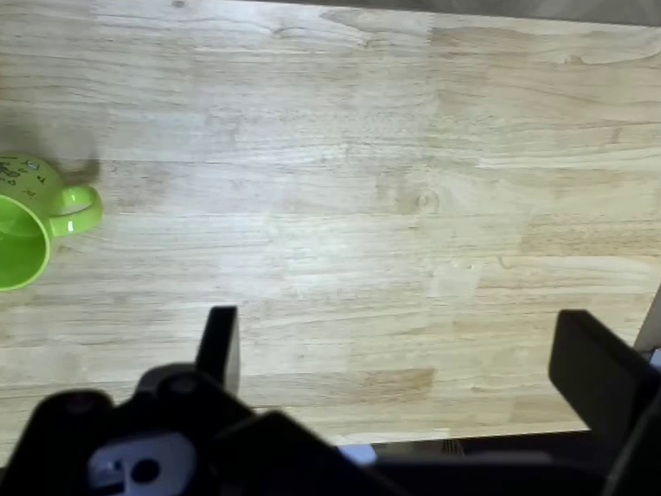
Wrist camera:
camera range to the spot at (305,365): 0.674 metres.
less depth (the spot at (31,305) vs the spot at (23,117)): The spot at (23,117).
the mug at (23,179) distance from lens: 0.450 metres.
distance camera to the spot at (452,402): 0.754 metres.
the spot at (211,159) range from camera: 0.535 metres.
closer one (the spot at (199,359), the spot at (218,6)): The spot at (199,359).
